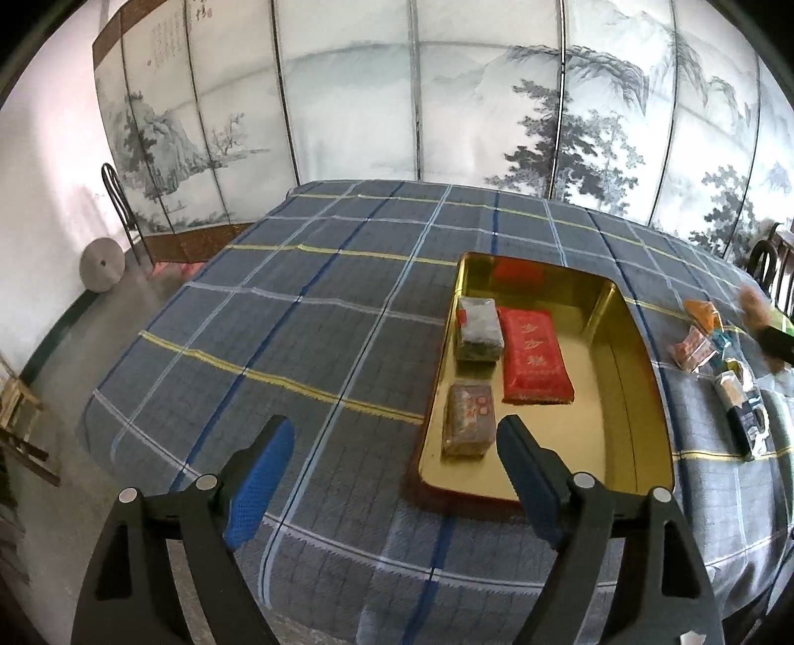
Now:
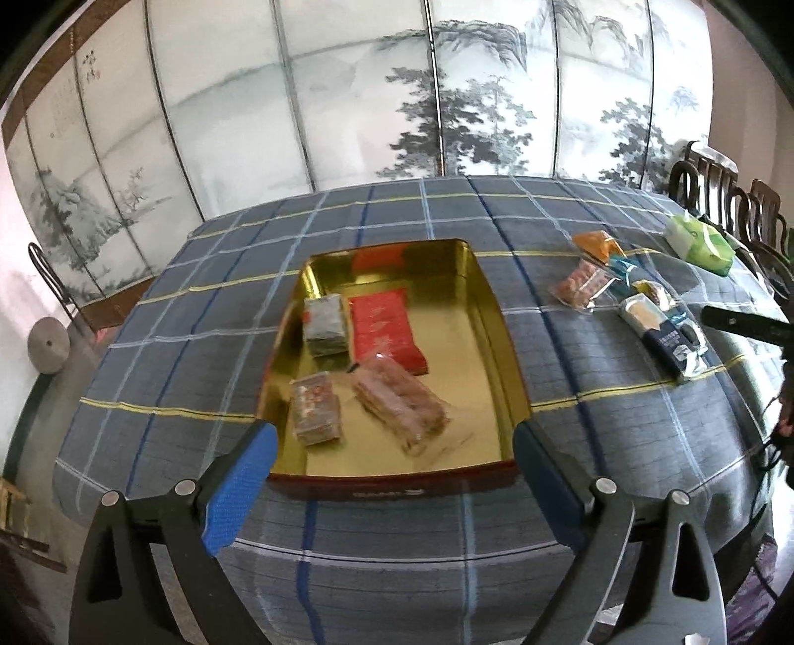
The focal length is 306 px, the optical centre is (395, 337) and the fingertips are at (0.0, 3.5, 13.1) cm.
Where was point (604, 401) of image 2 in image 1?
[698, 462]
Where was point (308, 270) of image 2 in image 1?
[462, 265]
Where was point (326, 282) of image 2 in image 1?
[469, 282]
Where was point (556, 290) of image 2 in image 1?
[674, 350]
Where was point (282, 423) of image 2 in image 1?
[426, 426]
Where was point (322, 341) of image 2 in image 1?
[480, 346]
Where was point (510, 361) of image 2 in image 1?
[646, 409]
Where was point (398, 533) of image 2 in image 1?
[532, 557]
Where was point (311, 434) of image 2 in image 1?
[466, 446]
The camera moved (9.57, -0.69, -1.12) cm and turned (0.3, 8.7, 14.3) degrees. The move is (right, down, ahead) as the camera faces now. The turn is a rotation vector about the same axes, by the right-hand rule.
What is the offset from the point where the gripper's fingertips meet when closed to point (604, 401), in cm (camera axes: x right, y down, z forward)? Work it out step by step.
Same point in image 1: (698, 462)
Lens distortion: too large to triangulate
Depth by eye ≈ 20.6 cm
Right of the camera ≈ 17.2 cm
Down from the camera ≈ 5.3 cm
Offset = (right, down, depth) - fingertips = (17.2, 5.3, 20.6) - (0.0, 3.5, 13.1) = (17.2, 1.8, 7.5) cm
Between the fingers? no
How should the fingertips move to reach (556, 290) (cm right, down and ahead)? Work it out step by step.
Same point in image 1: (674, 350)
Lens distortion: too large to triangulate
Depth by eye ≈ 29.4 cm
Right of the camera ≈ 17.2 cm
Down from the camera ≈ -5.1 cm
Offset = (right, down, depth) - fingertips = (17.2, -5.1, 29.4) - (0.0, 3.5, 13.1) = (17.2, -8.6, 16.3) cm
Between the fingers? no
